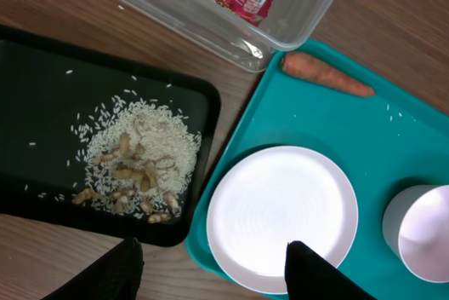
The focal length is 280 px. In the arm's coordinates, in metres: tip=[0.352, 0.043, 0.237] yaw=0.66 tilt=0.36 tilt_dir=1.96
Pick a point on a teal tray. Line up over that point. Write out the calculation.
Teal tray: at (418, 146)
Spot straight below the gripper: (194, 161)
Gap right in the image ≈ 0.289 m
Gap up in the image ≈ 0.019 m
Image right, in the arm's axes = (cos(yaw), sin(yaw)) = (cos(0.66), sin(0.66)) = (0.790, 0.613)
Image up, in the arm's axes = (-sin(yaw), cos(yaw)) = (-0.613, 0.790)
Move = gap right × image right + gap up × image up = 0.289 × (0.790, 0.613) + 0.019 × (-0.613, 0.790) = (0.217, 0.192) m
New position = tip + move = (0.352, 0.043) + (0.217, 0.192) = (0.569, 0.235) m
Length of the move = √(0.217² + 0.192²) = 0.290 m
Lined up before the move (within 0.02 m)? 0.290 ≥ 0.02, so no
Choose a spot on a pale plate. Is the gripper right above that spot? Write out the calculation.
Pale plate: at (283, 216)
Spot straight below the gripper: (194, 161)
Gap right in the image ≈ 0.112 m
Gap up in the image ≈ -0.071 m
Image right, in the arm's axes = (cos(yaw), sin(yaw)) = (cos(0.66), sin(0.66)) = (0.790, 0.613)
Image up, in the arm's axes = (-sin(yaw), cos(yaw)) = (-0.613, 0.790)
Move = gap right × image right + gap up × image up = 0.112 × (0.790, 0.613) + (-0.071) × (-0.613, 0.790) = (0.132, 0.013) m
New position = tip + move = (0.352, 0.043) + (0.132, 0.013) = (0.484, 0.056) m
Length of the move = √(0.132² + 0.013²) = 0.133 m
Lined up (within 0.02 m)? 0.133 ≥ 0.02, so no
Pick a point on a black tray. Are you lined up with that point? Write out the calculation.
Black tray: at (19, 111)
Spot straight below the gripper: (194, 161)
Gap right in the image ≈ -0.197 m
Gap up in the image ≈ 0.056 m
Image right, in the arm's axes = (cos(yaw), sin(yaw)) = (cos(0.66), sin(0.66)) = (0.790, 0.613)
Image up, in the arm's axes = (-sin(yaw), cos(yaw)) = (-0.613, 0.790)
Move = gap right × image right + gap up × image up = -0.197 × (0.790, 0.613) + 0.056 × (-0.613, 0.790) = (-0.190, -0.077) m
New position = tip + move = (0.352, 0.043) + (-0.190, -0.077) = (0.162, -0.034) m
Length of the move = √((-0.190)² + (-0.077)²) = 0.205 m
Lined up (within 0.02 m)? 0.205 ≥ 0.02, so no
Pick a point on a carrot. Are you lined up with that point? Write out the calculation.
Carrot: at (326, 76)
Spot straight below the gripper: (194, 161)
Gap right in the image ≈ 0.146 m
Gap up in the image ≈ 0.098 m
Image right, in the arm's axes = (cos(yaw), sin(yaw)) = (cos(0.66), sin(0.66)) = (0.790, 0.613)
Image up, in the arm's axes = (-sin(yaw), cos(yaw)) = (-0.613, 0.790)
Move = gap right × image right + gap up × image up = 0.146 × (0.790, 0.613) + 0.098 × (-0.613, 0.790) = (0.055, 0.167) m
New position = tip + move = (0.352, 0.043) + (0.055, 0.167) = (0.407, 0.210) m
Length of the move = √(0.055² + 0.167²) = 0.176 m
Lined up (within 0.02 m)? 0.176 ≥ 0.02, so no
